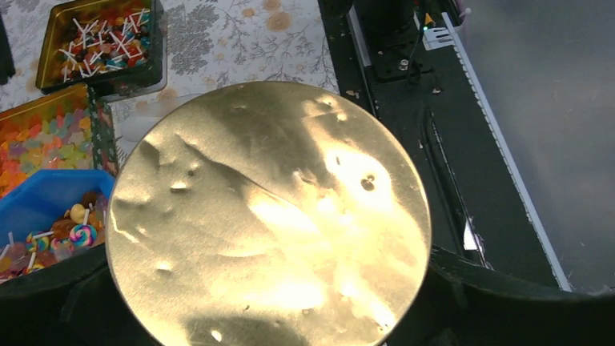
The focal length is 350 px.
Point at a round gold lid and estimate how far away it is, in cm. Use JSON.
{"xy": [269, 237], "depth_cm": 8.3}
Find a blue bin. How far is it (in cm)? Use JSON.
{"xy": [29, 209], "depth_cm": 35.4}
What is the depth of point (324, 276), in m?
0.078
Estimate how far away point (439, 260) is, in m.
0.091
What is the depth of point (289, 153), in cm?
9.4
